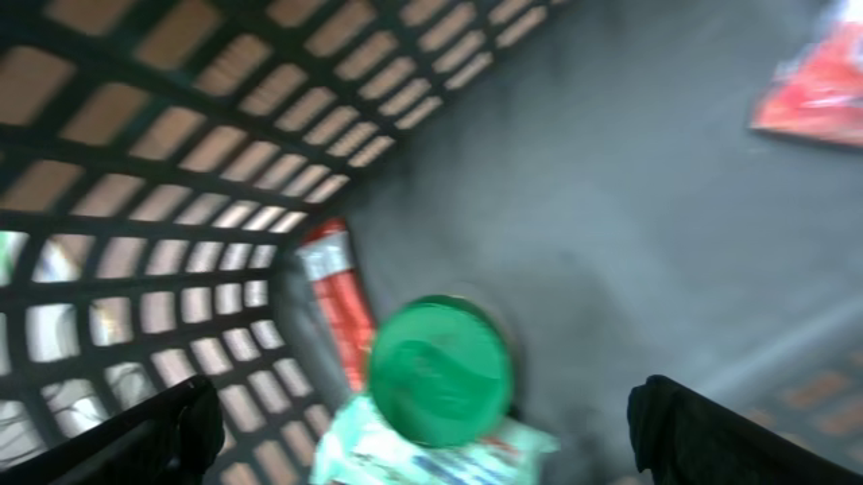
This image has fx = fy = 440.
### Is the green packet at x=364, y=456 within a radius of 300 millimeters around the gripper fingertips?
Yep

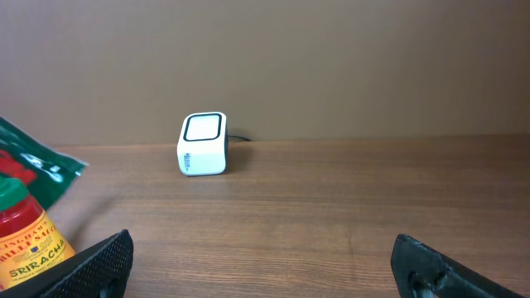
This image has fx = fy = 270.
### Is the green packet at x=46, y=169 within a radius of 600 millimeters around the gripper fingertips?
Yep

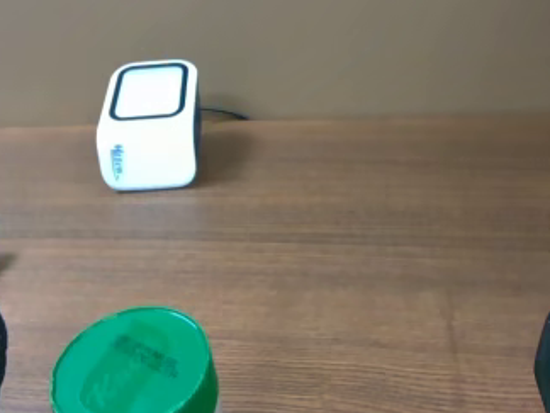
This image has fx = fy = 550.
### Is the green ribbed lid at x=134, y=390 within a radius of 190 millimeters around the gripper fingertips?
Yep

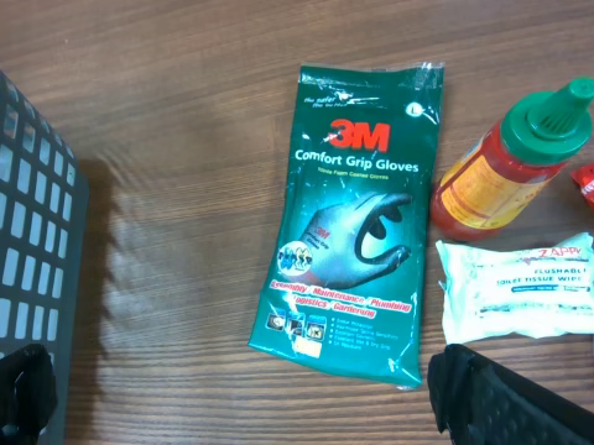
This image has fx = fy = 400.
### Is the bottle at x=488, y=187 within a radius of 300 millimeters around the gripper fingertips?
Yep

